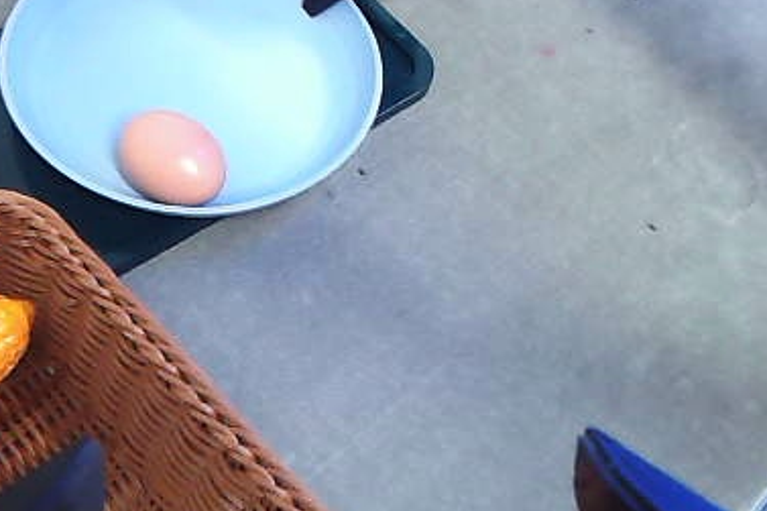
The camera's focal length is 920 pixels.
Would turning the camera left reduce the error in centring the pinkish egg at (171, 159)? yes
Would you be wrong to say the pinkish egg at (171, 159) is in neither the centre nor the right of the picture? no
